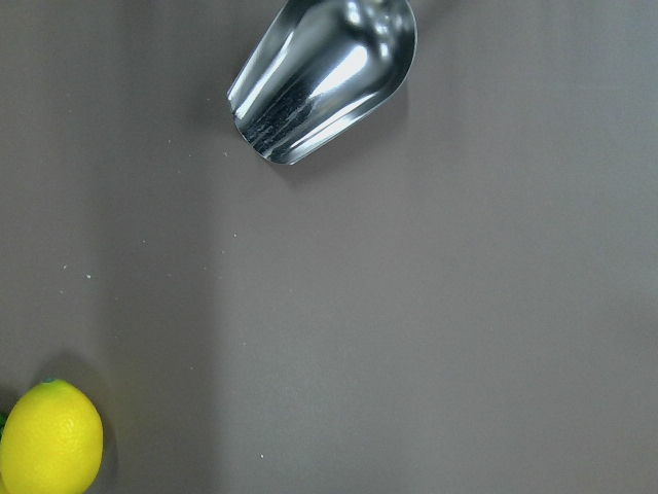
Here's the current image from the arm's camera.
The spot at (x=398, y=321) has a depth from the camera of 15.2 in.
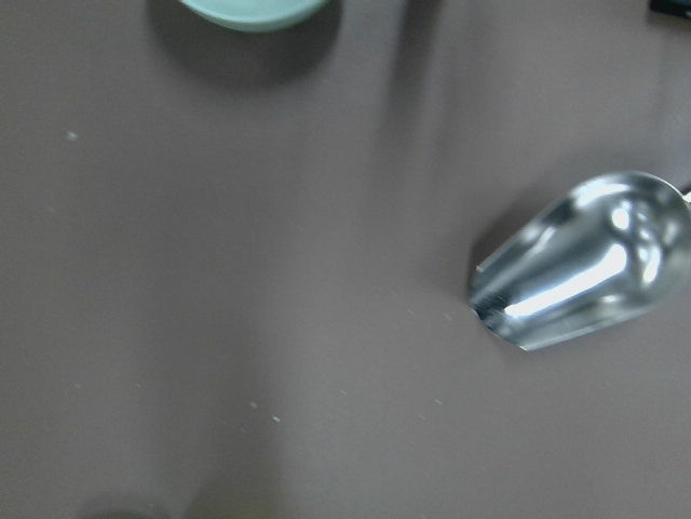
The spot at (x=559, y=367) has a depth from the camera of 14.1 in.
